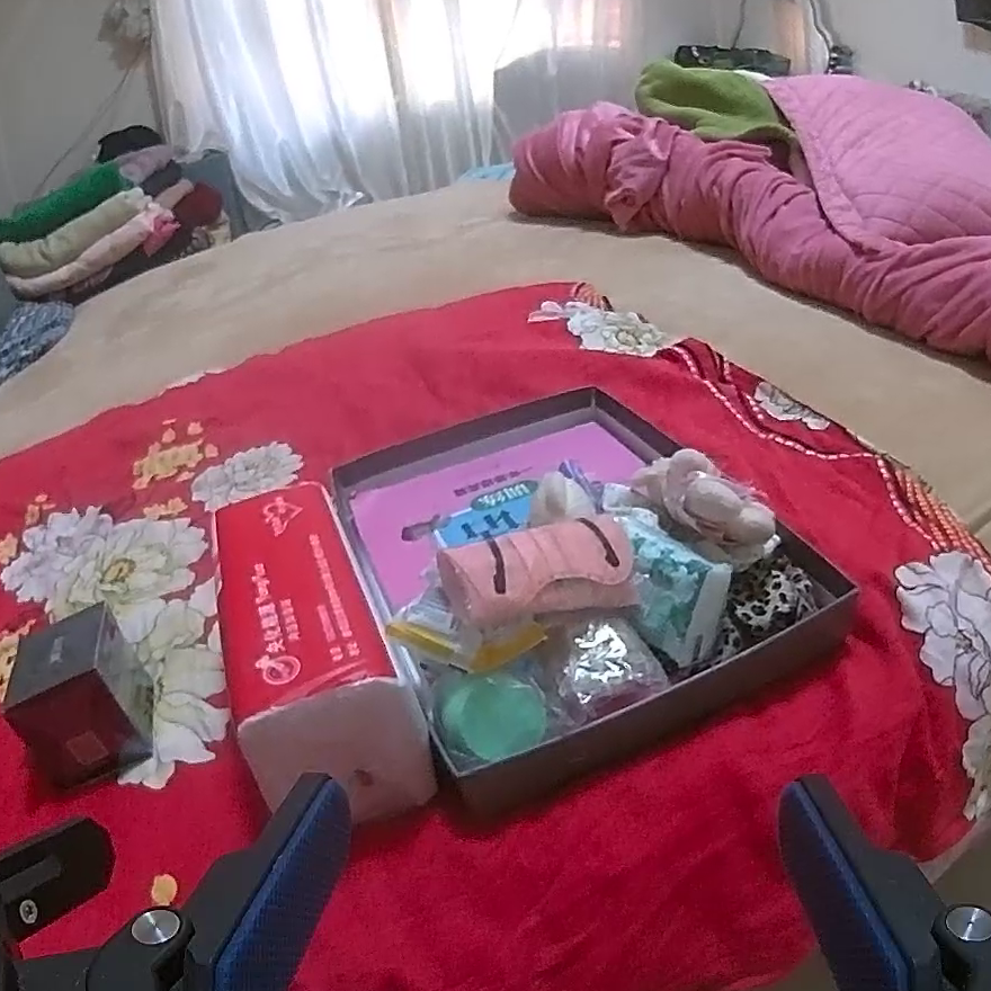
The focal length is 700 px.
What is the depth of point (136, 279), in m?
1.472
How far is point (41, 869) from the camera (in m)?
0.107
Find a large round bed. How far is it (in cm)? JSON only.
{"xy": [405, 279], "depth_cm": 98.3}
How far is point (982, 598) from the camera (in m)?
0.370
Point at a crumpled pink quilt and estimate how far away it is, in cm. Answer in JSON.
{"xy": [923, 246], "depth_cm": 62.6}
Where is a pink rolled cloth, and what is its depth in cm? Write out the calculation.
Position in the image: (541, 561)
Edge pixels: (529, 528), (545, 616)
Apparent span = √((545 - 529)² + (616 - 528)²) = 89 px
Actual span ≈ 4.1 cm
Distance = focal length × actual span / apparent span = 700 × 4.1 / 89 = 32.2 cm
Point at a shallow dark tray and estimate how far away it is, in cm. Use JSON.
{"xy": [815, 628], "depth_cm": 33.7}
